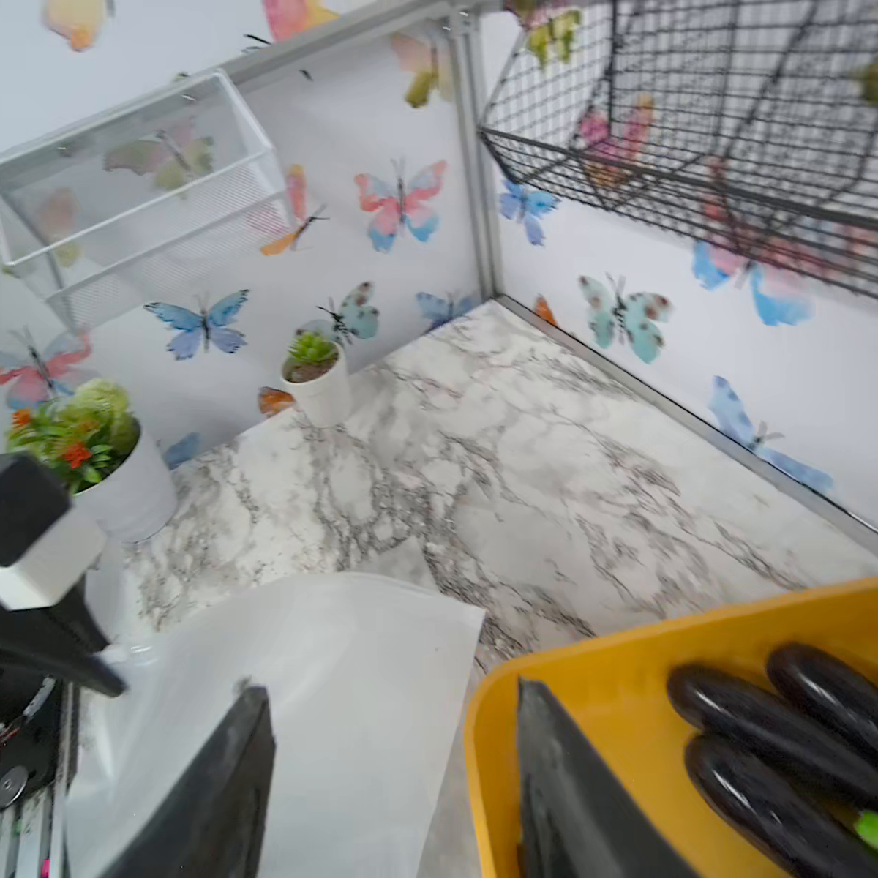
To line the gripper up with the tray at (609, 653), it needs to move 161 millimetres right.
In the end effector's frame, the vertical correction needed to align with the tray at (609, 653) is 198 millimetres down.
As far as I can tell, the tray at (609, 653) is 351 millimetres from the camera.
